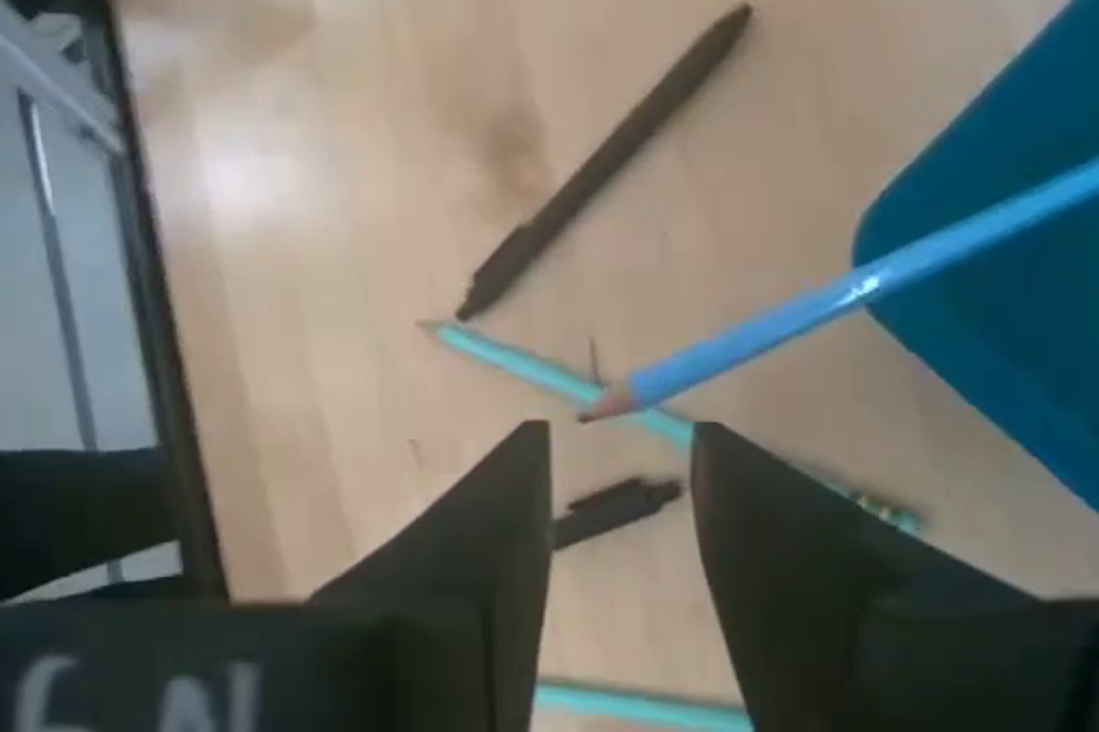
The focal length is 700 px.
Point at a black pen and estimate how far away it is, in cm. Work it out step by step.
Location: (533, 235)
Endpoints: (457, 316), (748, 8)
Size in the image = √((748 - 457)² + (316 - 8)²) = 424 px
Actual size ≈ 15.1 cm
Depth = focal length × actual size / size in the image = 700 × 15.1 / 424 = 24.9 cm
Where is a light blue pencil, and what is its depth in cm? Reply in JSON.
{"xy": [522, 364], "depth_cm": 26.6}
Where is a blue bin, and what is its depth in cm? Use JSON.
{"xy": [1089, 330], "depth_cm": 18.1}
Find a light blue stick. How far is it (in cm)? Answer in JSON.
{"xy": [929, 255], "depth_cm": 14.1}
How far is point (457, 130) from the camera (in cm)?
27.9
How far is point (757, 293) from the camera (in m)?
0.22
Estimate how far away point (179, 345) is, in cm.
37.4
